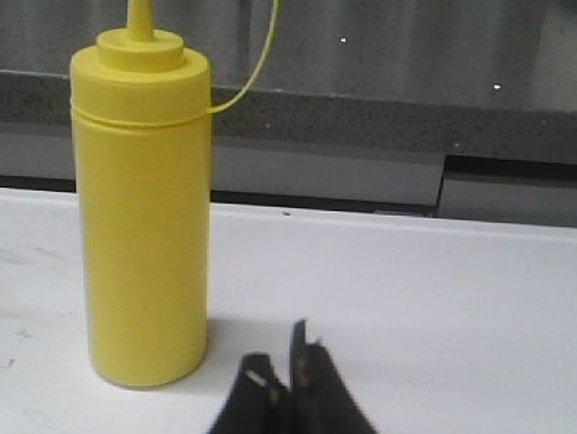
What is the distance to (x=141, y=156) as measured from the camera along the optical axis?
309 mm

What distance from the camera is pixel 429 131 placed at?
20.82 inches

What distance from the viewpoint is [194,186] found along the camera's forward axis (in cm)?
33.1

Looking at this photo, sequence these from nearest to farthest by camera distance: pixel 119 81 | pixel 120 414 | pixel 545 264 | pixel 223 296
pixel 119 81, pixel 120 414, pixel 223 296, pixel 545 264

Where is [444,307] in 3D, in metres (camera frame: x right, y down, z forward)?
(0.099, 0.057, 0.462)

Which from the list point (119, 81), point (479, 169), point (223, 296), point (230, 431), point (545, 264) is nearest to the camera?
point (230, 431)

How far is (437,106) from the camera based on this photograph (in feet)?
1.707

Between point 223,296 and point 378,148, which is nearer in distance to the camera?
point 223,296

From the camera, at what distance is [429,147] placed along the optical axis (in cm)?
53.5

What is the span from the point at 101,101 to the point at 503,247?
0.343 meters

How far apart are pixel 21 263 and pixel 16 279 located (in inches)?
0.73

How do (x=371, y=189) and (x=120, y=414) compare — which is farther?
(x=371, y=189)

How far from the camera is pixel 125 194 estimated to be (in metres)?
0.317

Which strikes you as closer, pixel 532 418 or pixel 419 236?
pixel 532 418

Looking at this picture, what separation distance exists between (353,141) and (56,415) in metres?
0.288

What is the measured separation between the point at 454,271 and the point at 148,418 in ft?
0.798

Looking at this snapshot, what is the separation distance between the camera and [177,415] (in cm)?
35.7

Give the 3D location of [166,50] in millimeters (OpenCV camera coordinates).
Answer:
(-52, -71, 308)

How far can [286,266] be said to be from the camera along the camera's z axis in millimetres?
492

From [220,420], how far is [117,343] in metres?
0.281

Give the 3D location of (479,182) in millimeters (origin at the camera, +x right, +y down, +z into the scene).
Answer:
(148, -27, 563)

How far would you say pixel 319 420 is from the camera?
0.292 ft

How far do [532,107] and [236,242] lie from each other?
0.235 metres
